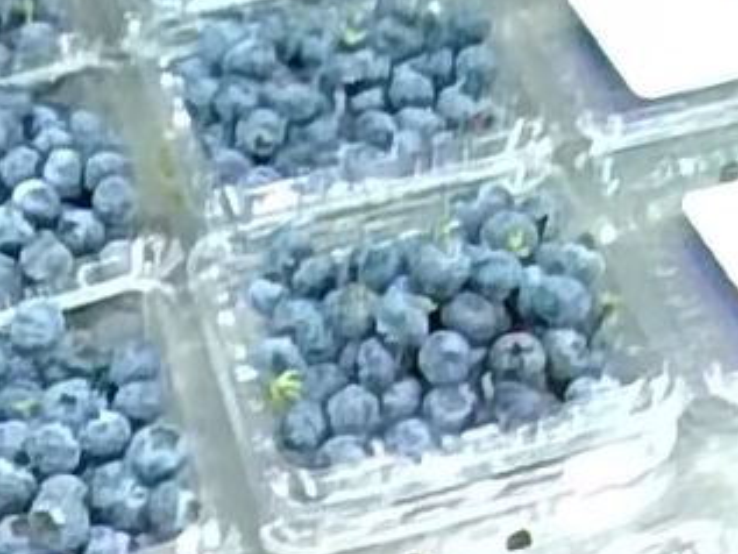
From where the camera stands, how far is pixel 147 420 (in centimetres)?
43.8

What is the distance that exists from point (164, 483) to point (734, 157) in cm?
22.9

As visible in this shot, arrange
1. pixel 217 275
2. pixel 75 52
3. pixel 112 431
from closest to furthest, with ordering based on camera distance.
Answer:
pixel 112 431 < pixel 217 275 < pixel 75 52

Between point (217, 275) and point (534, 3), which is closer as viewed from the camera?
point (217, 275)

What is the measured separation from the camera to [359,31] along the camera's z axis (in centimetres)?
56.2

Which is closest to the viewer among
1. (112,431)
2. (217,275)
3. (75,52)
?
(112,431)

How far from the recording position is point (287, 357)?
459 mm

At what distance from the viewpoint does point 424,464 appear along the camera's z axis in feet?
1.388

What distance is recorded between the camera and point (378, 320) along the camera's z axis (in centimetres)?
43.8

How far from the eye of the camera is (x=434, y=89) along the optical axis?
1.754 feet

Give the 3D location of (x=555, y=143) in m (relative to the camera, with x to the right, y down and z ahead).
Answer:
(0.062, -0.045, 0.510)

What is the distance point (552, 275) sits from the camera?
452mm

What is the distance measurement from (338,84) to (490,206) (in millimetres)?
89

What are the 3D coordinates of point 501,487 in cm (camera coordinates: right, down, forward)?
(3.7, 5.9, 42.9)

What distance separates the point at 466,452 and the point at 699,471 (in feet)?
0.244

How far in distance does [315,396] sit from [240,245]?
66mm

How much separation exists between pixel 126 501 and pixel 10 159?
0.143m

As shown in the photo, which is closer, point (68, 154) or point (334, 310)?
point (334, 310)

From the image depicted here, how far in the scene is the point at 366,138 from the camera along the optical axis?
1.735ft

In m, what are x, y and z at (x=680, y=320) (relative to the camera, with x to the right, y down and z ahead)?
(0.098, 0.014, 0.478)

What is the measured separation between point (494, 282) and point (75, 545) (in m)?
0.140

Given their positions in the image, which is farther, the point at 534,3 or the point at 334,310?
the point at 534,3

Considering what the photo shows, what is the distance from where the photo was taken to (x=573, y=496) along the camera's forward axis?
44.3cm
